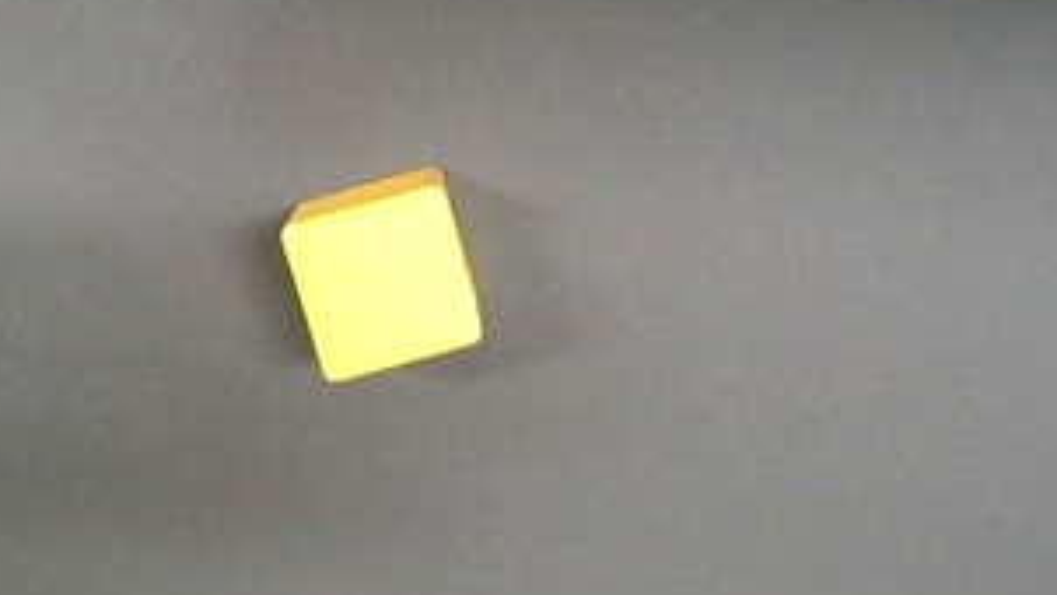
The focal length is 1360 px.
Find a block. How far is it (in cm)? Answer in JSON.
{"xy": [379, 271], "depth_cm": 40.4}
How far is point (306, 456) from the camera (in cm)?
46.5
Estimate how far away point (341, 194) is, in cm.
44.4
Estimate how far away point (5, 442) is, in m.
0.466
